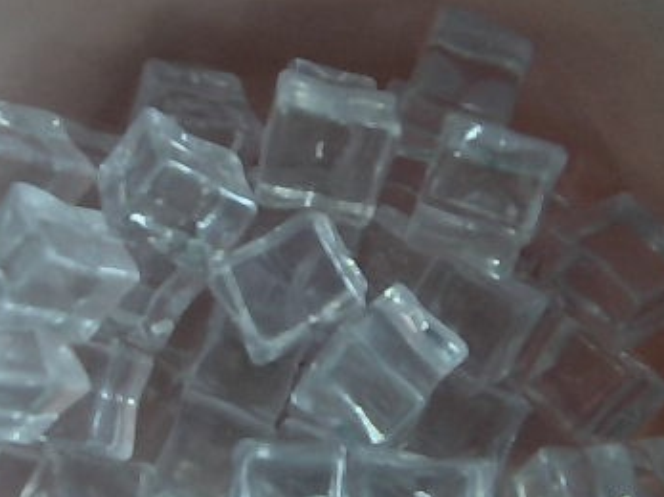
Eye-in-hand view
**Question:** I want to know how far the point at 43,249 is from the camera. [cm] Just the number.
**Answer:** 15.8

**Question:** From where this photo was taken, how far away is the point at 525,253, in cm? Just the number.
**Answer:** 17.6

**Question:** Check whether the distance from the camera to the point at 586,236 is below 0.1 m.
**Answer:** no

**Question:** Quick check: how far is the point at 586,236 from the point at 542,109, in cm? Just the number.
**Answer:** 2.7

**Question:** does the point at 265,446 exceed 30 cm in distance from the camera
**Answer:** no

